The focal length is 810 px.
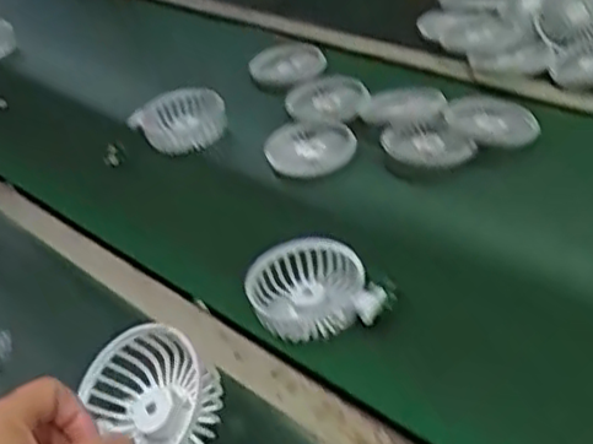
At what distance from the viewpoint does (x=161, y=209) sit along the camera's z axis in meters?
0.968

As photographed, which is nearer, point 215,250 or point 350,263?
point 350,263

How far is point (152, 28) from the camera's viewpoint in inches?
49.03

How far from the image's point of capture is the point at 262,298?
2.146 feet

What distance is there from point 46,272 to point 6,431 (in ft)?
1.122

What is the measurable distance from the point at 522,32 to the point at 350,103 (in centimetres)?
21.9

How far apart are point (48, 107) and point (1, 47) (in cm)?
24.5

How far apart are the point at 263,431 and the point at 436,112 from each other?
16.54 inches

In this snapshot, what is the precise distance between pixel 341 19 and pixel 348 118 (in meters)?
0.673

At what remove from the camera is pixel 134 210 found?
97.0 cm

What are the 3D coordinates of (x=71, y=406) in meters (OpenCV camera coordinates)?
(-0.126, 0.103, 0.456)

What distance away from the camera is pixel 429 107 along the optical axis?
0.845m

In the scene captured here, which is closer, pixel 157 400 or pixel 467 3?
pixel 157 400

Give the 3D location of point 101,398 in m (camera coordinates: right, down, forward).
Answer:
(-0.118, 0.106, 0.491)

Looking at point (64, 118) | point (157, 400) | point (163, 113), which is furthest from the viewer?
point (64, 118)

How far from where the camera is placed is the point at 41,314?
742 millimetres

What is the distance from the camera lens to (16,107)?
110.2cm

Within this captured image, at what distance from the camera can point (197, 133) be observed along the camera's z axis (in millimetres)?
898

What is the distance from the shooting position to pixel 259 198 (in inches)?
37.01

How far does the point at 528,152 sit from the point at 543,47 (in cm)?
20.0

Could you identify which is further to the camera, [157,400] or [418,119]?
[418,119]

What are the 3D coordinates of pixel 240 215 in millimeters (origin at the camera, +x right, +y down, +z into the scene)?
(-67, -8, 958)

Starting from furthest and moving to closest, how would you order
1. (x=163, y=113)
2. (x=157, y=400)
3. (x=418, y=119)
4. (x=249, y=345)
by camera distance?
(x=163, y=113), (x=418, y=119), (x=249, y=345), (x=157, y=400)
